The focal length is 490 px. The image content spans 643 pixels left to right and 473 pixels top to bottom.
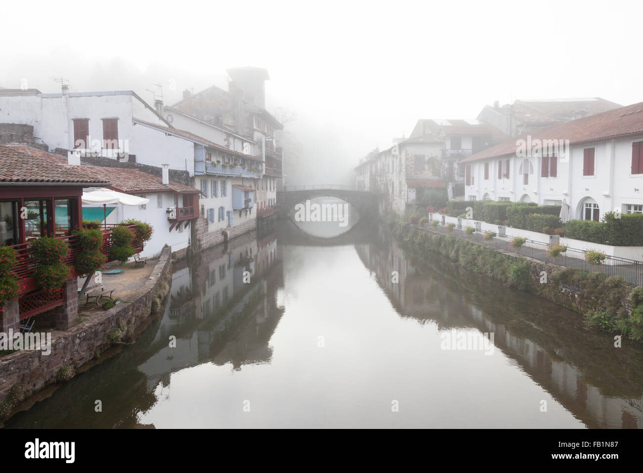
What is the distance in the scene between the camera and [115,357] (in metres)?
12.3

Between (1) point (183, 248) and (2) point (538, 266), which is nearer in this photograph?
(2) point (538, 266)

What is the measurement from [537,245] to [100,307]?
56.2 ft

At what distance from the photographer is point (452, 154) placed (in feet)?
152

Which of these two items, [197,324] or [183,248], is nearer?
[197,324]

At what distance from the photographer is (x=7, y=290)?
29.2ft

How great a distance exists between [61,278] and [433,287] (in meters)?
15.9

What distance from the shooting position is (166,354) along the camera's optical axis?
43.8 ft

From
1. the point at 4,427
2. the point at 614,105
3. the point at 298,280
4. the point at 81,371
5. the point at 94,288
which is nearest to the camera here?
the point at 4,427

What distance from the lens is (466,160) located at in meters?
42.2

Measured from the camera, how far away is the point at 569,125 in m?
29.4

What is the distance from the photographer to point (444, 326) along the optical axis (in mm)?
16328

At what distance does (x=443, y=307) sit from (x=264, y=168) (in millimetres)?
32373

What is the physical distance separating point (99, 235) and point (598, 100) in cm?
5425

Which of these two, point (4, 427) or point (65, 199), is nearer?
point (4, 427)

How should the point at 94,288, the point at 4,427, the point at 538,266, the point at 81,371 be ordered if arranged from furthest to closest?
the point at 538,266
the point at 94,288
the point at 81,371
the point at 4,427

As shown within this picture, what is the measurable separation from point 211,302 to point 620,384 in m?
13.7

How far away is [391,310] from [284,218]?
137ft

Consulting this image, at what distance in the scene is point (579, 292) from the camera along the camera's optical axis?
15664 millimetres

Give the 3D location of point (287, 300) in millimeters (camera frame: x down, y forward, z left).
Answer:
(2634, 20359, 1425)

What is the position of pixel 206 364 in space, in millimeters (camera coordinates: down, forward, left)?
(3331, 12797, 3009)

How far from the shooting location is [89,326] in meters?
11.5
